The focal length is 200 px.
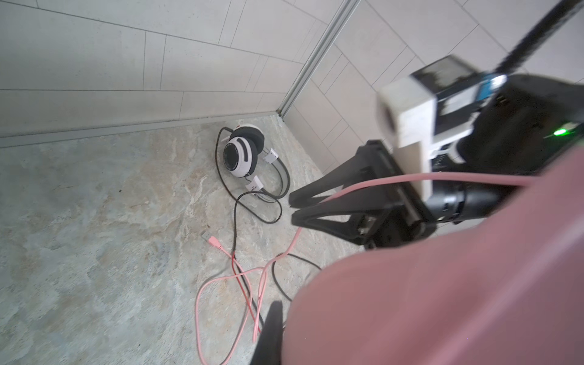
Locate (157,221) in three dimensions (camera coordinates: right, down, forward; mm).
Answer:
(-250, 52, 410)

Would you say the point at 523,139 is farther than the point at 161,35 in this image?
No

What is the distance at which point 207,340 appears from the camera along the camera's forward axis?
0.358 metres

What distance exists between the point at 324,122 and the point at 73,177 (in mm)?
753

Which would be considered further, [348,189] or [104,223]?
[104,223]

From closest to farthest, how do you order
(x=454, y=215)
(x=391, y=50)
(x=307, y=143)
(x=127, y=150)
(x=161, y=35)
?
(x=454, y=215) < (x=161, y=35) < (x=127, y=150) < (x=391, y=50) < (x=307, y=143)

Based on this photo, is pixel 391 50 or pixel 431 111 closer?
pixel 431 111

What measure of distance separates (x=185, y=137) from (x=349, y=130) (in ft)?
1.868

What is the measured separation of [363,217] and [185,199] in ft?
1.323

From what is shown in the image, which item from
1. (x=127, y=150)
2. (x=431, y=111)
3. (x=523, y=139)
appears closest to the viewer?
(x=431, y=111)

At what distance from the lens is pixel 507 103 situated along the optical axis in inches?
5.78

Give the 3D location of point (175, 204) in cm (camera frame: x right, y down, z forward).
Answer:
(-23.2, 2.2, 44.6)

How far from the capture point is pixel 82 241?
33.4 cm

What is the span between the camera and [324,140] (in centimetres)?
85.0

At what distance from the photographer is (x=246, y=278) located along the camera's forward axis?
0.447 m

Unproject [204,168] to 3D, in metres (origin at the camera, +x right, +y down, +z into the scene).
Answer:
(-0.203, -0.062, 0.533)

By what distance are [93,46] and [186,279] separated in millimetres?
413

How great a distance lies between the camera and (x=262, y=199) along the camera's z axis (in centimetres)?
57.2

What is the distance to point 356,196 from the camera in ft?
0.565

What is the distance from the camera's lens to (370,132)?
0.731 metres

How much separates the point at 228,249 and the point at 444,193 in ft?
1.313

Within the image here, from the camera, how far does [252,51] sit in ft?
1.870

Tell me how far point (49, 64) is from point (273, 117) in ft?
2.039
